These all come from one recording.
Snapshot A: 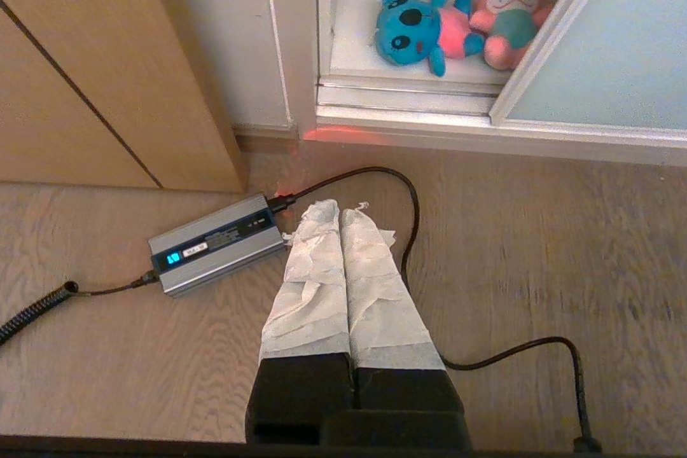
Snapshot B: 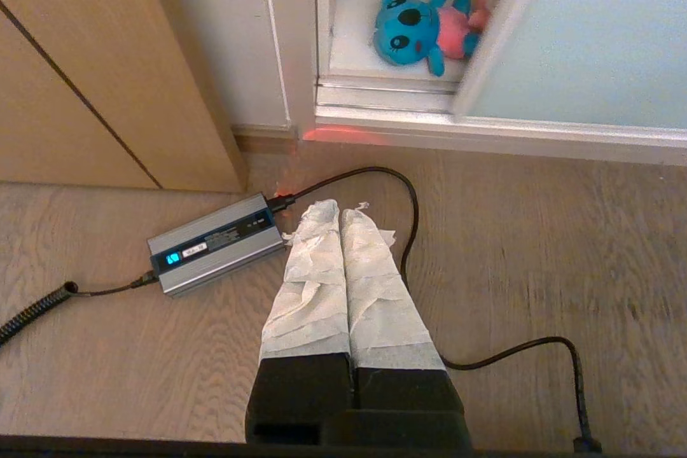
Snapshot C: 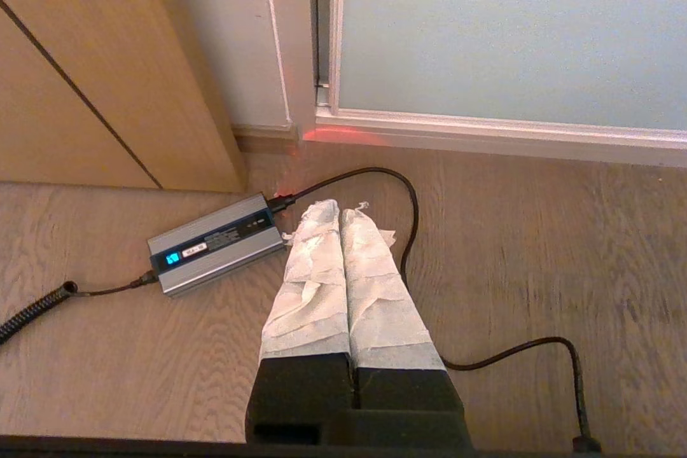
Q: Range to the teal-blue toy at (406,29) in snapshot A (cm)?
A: 71.2 cm
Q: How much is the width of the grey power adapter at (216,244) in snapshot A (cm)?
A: 10.8 cm
